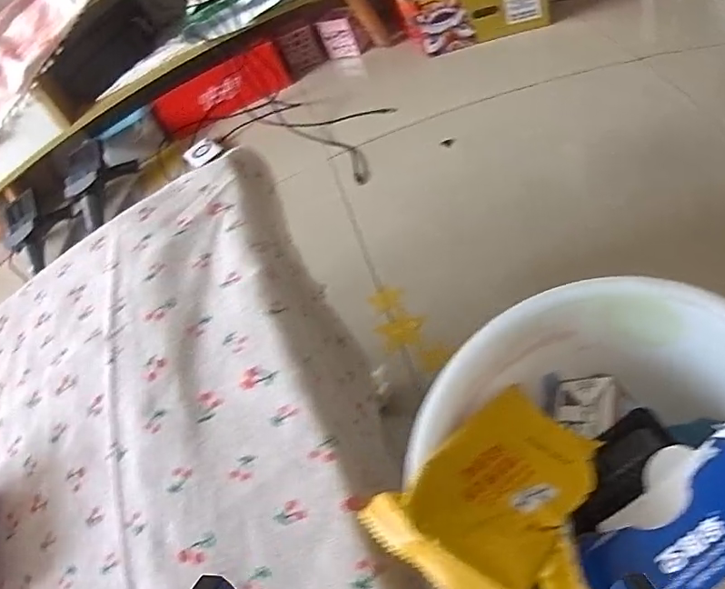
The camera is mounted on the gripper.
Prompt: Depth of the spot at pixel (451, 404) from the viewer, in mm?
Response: 241

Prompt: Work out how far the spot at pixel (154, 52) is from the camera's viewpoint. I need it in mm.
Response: 1032

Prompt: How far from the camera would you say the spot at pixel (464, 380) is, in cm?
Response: 24.6

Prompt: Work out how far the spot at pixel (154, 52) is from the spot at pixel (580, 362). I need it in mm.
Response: 1081

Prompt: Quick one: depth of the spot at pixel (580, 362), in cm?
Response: 28.0

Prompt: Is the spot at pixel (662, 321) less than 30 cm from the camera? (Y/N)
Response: Y

